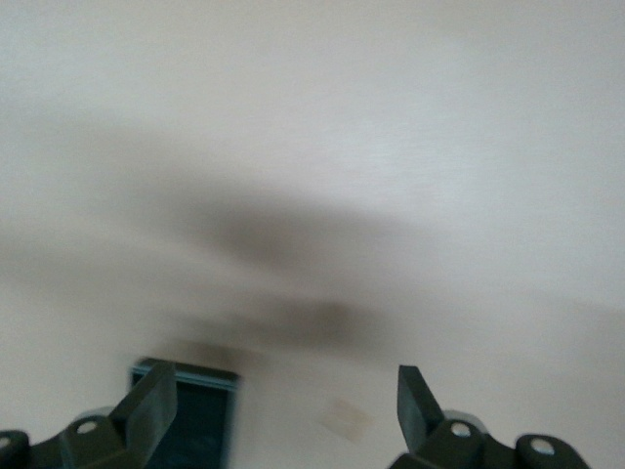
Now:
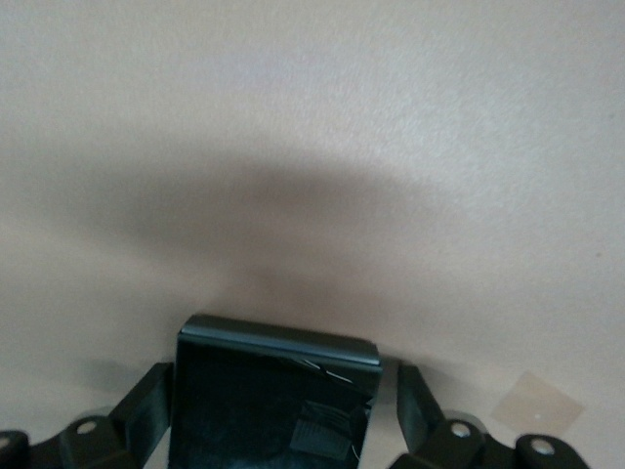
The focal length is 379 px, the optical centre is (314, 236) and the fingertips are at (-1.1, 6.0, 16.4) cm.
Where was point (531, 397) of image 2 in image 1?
[339, 411]
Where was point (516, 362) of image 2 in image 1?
[328, 391]
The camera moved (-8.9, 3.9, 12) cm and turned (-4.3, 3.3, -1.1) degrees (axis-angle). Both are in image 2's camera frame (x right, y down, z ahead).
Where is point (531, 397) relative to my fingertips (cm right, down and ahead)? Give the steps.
Match in image 1: (339, 411)
Lens distortion: small
With the camera's turn undone = (339, 411) rotated by (4.3, -3.3, 1.1) degrees = (314, 378)
Disparity in x = 314 - 531 = -217 px
Pixels from centre = 314 - 314 = 0 px
Depth = (focal length · move right - pixels from centre · move ahead) / disparity = (379 · (-8.9) - 0 · 12) / (-217) = (-3373.1 - 0) / (-217) = -3373.1 / (-217) = 15.5 cm
Right of the camera ≈ 9.0 cm
Down from the camera ≈ 6.7 cm
Offset = (right, down, depth) - fingertips = (9.0, 6.7, 15.5) - (-1.1, 6.0, 16.4) = (10.1, 0.7, -0.9) cm
Between the fingers? no
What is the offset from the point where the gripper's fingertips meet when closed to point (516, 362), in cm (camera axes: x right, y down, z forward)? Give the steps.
Match in image 1: (328, 391)
Lens distortion: small
With the camera's turn undone = (328, 391) rotated by (4.3, -3.3, 1.1) degrees = (303, 359)
Disparity in x = 303 - 516 = -213 px
Pixels from centre = 303 - 314 = -11 px
Depth = (focal length · move right - pixels from centre · move ahead) / disparity = (379 · (-8.9) - (-11) · 12) / (-213) = (-3373.1 - (-132)) / (-213) = -3241.1 / (-213) = 15.2 cm
Right of the camera = (x - centre x) · depth / focal length = (516 - 314) · 15.2 / 379 = 8.1 cm
Down from the camera = (y - centre y) · depth / focal length = (362 - 236) · 15.2 / 379 = 5.1 cm
Offset = (right, down, depth) - fingertips = (8.1, 5.1, 15.2) - (-1.1, 6.0, 16.4) = (9.2, -0.9, -1.2) cm
Between the fingers? no
